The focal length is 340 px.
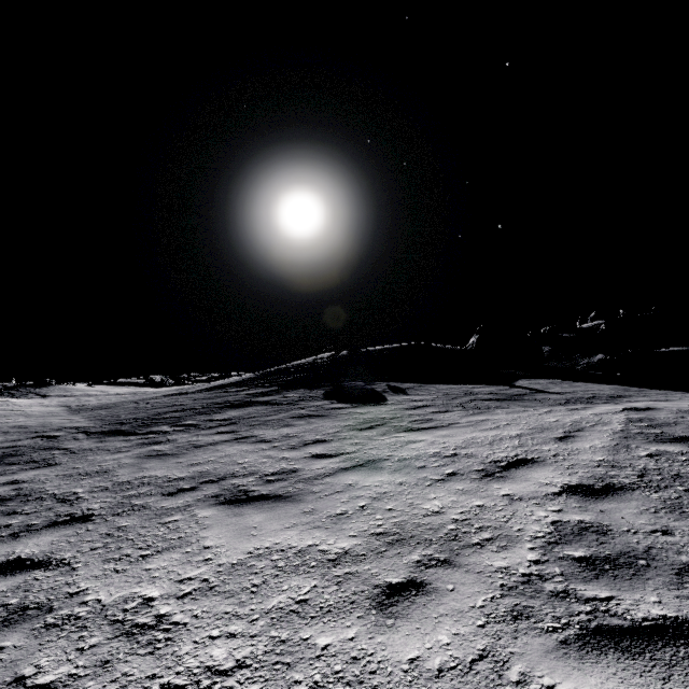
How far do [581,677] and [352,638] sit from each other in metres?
1.11

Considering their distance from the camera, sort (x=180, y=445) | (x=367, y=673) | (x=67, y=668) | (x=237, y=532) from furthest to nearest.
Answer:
(x=180, y=445) → (x=237, y=532) → (x=67, y=668) → (x=367, y=673)

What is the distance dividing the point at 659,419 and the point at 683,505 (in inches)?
131

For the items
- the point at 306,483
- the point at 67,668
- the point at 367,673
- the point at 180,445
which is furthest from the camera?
the point at 180,445

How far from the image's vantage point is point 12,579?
10.6 ft

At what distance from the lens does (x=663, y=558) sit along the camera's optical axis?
235cm

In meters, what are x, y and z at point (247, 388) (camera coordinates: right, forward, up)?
(-5.21, 18.42, -2.33)

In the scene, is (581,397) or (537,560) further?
(581,397)

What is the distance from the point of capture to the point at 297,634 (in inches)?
80.7

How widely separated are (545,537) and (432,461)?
7.77ft

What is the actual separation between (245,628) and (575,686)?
1780 millimetres

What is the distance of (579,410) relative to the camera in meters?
6.84

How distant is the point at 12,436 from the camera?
35.2 feet

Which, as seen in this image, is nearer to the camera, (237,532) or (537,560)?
(537,560)

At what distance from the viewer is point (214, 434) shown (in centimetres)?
922

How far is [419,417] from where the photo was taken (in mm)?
8859

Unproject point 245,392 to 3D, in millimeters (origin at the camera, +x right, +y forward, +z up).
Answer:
(-4781, 16719, -2325)

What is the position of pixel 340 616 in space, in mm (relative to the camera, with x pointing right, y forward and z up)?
(-24, 2158, -1703)

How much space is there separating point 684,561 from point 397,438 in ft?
15.7

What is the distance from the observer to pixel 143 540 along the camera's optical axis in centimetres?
372

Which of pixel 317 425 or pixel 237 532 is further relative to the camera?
pixel 317 425

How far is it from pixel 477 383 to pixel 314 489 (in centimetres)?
1133

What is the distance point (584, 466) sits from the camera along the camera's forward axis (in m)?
3.98
